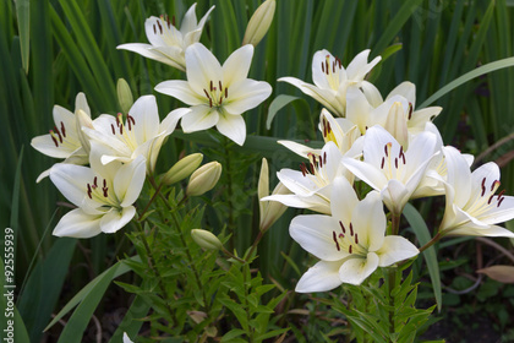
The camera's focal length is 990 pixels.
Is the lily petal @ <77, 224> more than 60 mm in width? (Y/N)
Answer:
N.
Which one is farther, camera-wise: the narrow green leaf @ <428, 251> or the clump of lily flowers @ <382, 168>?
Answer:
The narrow green leaf.
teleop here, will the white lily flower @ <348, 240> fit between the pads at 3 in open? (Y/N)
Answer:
N.
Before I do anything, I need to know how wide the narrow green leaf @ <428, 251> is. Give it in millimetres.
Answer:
16 mm.
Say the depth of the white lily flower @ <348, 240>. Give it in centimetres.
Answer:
120.0 cm.
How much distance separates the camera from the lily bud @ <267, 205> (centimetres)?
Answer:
132.2 cm.
